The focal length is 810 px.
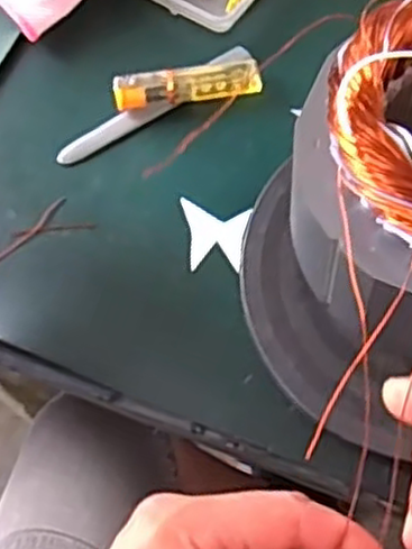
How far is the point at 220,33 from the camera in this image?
0.506 metres

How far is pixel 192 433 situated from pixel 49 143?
18.9 centimetres

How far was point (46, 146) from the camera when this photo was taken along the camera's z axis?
1.597 ft

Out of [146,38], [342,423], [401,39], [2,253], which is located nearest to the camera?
[401,39]

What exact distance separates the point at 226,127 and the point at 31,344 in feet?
0.549

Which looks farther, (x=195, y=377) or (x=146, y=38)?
(x=146, y=38)

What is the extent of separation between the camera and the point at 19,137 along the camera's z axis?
492 mm

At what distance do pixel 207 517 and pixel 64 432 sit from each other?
352mm

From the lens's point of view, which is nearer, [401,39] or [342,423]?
[401,39]

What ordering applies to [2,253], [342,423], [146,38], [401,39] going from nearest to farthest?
[401,39], [342,423], [2,253], [146,38]

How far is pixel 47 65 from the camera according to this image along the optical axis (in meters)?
0.512

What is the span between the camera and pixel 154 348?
0.435 m

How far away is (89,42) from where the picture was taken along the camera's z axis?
0.514m

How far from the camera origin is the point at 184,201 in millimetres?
464

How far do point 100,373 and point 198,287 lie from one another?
0.214 ft

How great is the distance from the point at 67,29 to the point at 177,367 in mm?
231

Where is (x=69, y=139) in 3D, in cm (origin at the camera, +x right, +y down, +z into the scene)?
(-8.1, -8.1, 49.0)

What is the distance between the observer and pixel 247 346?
42.9 centimetres

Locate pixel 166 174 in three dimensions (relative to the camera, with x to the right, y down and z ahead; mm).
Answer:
(-23, -58, 474)

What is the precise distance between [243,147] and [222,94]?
0.036 metres

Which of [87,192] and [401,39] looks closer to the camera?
[401,39]

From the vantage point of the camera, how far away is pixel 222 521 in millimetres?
284

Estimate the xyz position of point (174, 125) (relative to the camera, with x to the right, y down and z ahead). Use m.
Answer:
(-0.019, -0.091, 0.492)
